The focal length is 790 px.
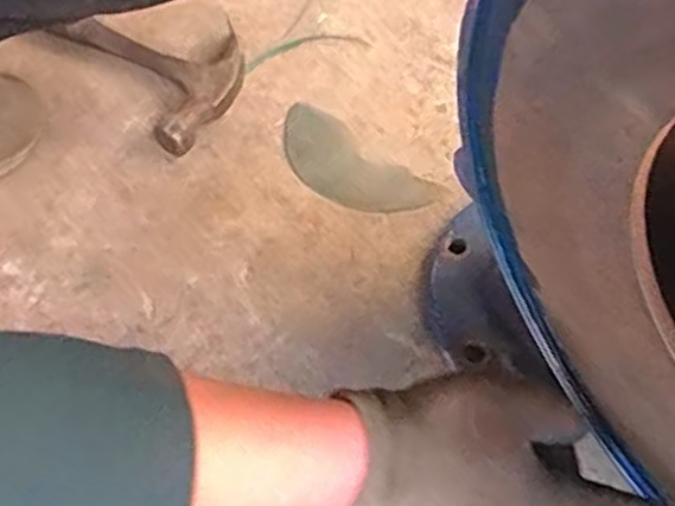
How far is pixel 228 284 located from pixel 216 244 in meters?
0.036

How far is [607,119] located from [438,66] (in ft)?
1.264

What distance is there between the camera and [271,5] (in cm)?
71.9

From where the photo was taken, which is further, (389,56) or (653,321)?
(389,56)

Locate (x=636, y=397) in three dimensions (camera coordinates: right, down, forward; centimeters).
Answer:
(15.9, 7.7, 41.9)

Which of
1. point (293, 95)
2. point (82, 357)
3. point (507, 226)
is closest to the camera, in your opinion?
point (82, 357)

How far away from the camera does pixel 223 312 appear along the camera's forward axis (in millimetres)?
586

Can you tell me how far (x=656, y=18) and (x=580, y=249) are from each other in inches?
5.80

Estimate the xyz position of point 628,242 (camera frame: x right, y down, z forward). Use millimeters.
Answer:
(129, -5, 348)

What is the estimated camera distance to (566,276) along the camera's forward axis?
0.414m

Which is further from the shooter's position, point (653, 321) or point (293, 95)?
point (293, 95)

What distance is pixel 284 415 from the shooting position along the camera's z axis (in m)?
0.372

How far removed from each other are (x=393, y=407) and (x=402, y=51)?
39.7 centimetres

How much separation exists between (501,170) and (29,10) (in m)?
0.299

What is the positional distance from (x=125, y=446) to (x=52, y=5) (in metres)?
0.287

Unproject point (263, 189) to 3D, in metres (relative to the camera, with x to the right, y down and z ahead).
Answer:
(-0.059, -0.051, 0.634)

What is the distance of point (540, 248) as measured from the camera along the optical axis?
0.423m

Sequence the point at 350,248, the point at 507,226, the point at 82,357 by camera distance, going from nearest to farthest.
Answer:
the point at 82,357
the point at 507,226
the point at 350,248

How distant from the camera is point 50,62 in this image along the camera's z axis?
694 millimetres

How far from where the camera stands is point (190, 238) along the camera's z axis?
2.019 feet

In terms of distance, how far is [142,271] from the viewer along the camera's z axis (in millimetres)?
605

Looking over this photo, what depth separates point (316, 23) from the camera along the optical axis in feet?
2.317

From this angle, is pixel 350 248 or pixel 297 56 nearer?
pixel 350 248
